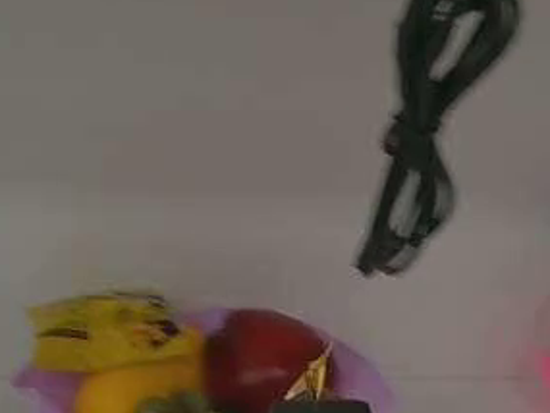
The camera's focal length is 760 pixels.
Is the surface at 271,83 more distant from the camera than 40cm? Yes
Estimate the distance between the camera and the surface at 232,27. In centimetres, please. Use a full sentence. The image puts the surface at 232,27 at a depth of 51.4cm.
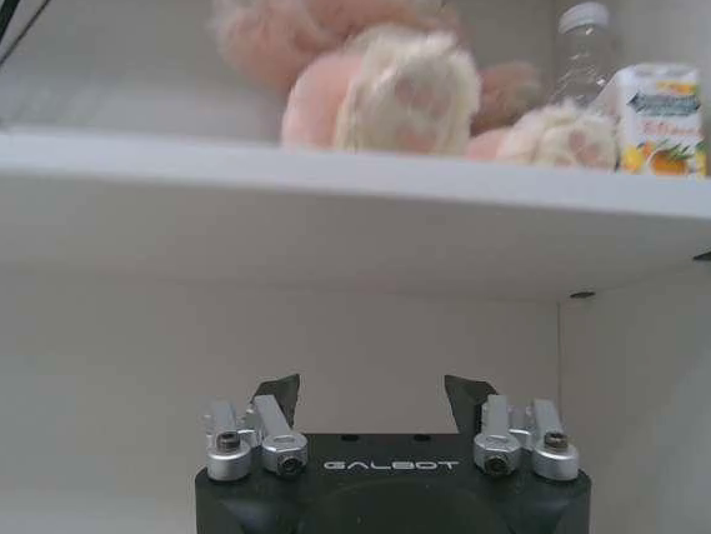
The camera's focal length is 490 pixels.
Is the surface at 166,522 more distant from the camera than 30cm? Yes
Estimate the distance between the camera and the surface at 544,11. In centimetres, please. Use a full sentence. The image puts the surface at 544,11 at a depth of 51.3cm.
